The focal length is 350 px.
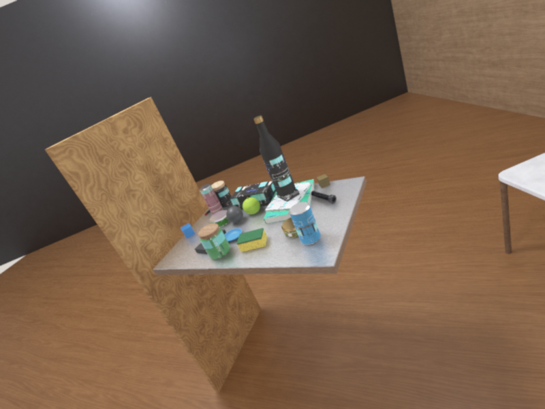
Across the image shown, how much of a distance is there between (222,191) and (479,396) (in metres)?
1.26

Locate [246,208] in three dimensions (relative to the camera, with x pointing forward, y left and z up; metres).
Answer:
(1.363, 0.103, -0.017)

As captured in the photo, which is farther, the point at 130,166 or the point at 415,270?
the point at 415,270

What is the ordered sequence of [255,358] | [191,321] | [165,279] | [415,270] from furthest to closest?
[415,270] > [255,358] > [191,321] > [165,279]

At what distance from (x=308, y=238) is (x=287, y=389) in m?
0.89

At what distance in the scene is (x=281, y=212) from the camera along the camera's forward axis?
4.166ft

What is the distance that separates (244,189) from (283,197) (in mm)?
238

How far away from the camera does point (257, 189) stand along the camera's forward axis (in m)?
1.43

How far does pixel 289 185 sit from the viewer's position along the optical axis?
1.29 metres

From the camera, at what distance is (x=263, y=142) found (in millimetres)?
1219

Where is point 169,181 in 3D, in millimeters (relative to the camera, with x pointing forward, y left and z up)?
(1553, 459, 102)

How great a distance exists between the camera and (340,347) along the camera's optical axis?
1.65 m

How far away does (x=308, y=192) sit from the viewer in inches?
52.15

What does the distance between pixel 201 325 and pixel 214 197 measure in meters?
0.62

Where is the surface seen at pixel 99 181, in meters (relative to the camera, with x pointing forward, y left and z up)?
(1.258, 0.627, 0.083)

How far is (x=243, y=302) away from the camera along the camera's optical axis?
1.93m

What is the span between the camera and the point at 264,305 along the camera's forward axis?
209.7 centimetres

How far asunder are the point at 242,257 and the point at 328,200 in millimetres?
362

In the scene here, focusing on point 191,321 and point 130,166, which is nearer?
point 130,166

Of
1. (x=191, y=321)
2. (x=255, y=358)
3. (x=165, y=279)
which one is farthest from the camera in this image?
(x=255, y=358)

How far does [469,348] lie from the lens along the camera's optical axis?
56.26 inches

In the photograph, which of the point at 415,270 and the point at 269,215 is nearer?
the point at 269,215

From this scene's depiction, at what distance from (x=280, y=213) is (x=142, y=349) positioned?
149.5 centimetres
